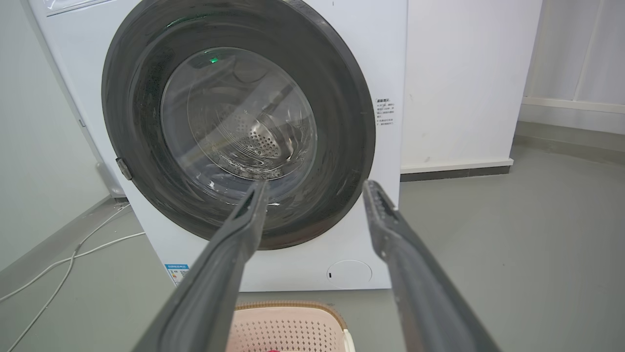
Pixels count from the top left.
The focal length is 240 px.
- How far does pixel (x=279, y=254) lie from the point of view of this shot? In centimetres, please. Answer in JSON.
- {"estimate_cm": 61.2}
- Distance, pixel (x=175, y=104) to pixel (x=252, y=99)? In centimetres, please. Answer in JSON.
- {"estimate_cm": 14.8}
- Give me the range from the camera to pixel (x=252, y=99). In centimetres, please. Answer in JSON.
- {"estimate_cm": 46.8}
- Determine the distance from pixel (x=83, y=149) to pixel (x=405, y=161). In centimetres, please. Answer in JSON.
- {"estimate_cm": 156.3}
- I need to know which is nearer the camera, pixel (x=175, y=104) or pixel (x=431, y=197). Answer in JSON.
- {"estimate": "pixel (x=175, y=104)"}
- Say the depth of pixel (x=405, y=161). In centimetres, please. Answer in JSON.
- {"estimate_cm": 109.0}
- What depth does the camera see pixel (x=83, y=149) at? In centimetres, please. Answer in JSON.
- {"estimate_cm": 116.2}
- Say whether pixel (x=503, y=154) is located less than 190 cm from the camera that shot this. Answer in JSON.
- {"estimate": true}
